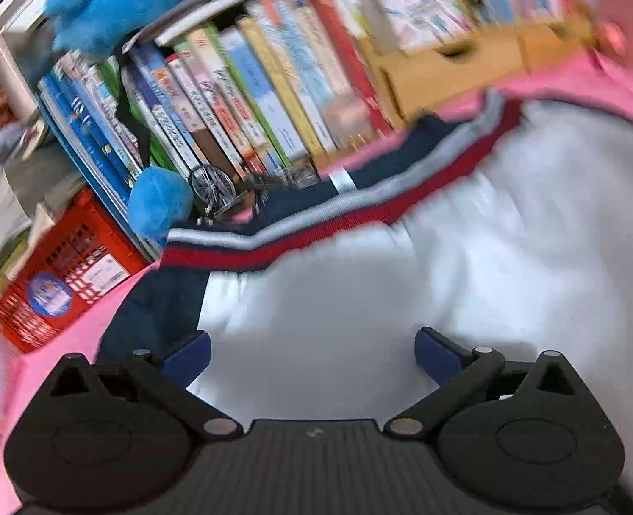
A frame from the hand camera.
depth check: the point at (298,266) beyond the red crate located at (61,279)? No
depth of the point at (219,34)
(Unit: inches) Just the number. 11.8
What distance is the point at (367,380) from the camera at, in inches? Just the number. 5.1
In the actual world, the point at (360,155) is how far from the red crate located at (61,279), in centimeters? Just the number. 43.2
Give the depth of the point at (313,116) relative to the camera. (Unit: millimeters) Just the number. 375
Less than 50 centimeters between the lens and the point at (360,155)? Yes
